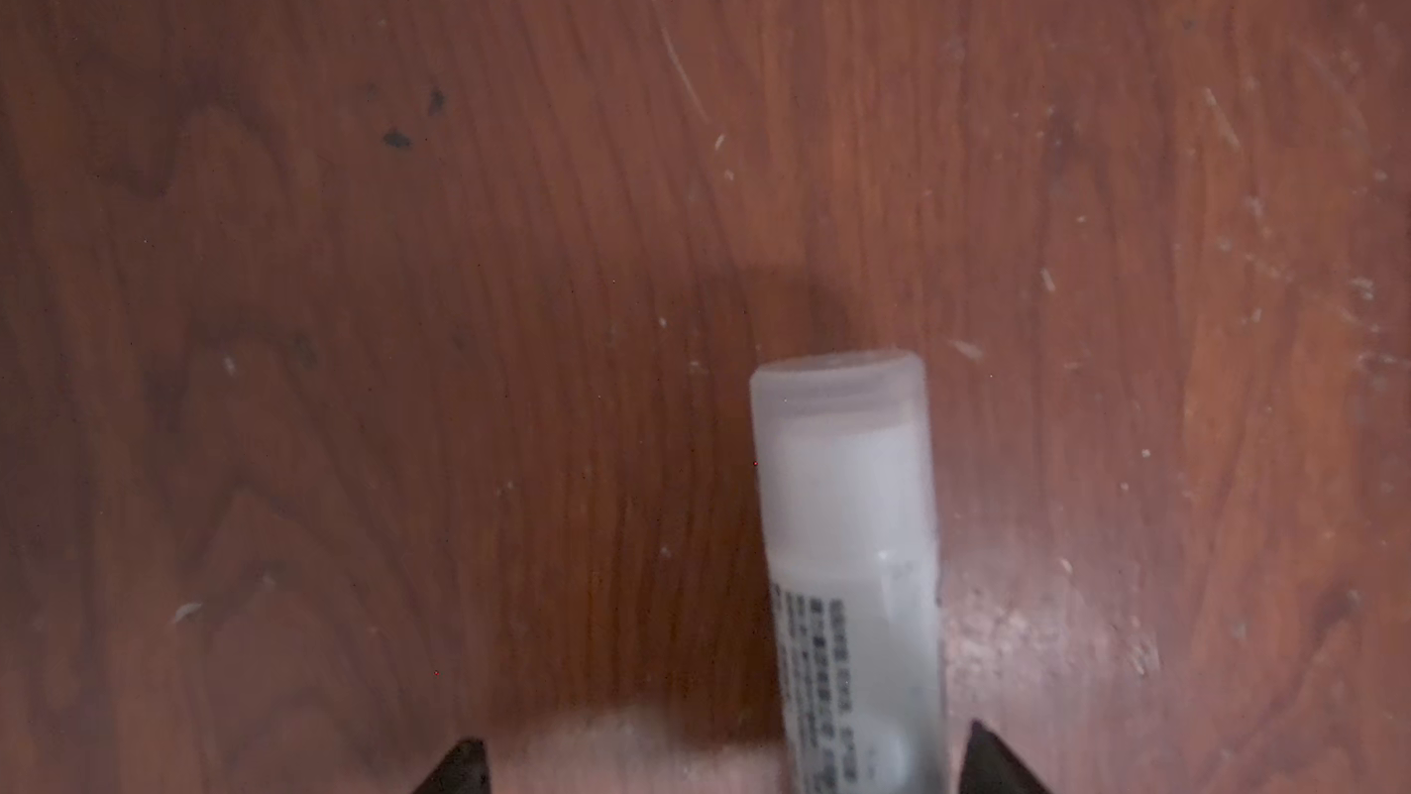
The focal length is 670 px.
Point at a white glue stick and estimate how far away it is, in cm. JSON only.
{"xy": [841, 425], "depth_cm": 8.9}
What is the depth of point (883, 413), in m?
0.09
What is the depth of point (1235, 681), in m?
0.12
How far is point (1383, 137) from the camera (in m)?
0.11
